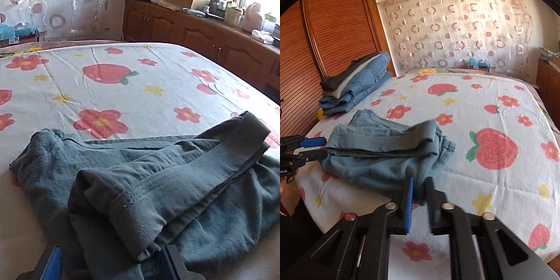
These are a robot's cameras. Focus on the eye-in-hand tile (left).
Need depth of the surface at (x=64, y=12) from the camera. Report lengths in m. Number only. -> 1.77
As seen in the photo, which lies farther from the camera: the teal pants at pixel (x=158, y=193) or the surface at (x=84, y=23)? -> surface at (x=84, y=23)
please estimate depth for the surface at (x=0, y=34)
Report lengths in m. Number only. -> 1.55
depth from camera for the surface at (x=215, y=51)
Report lengths in m. Number only. -> 1.47
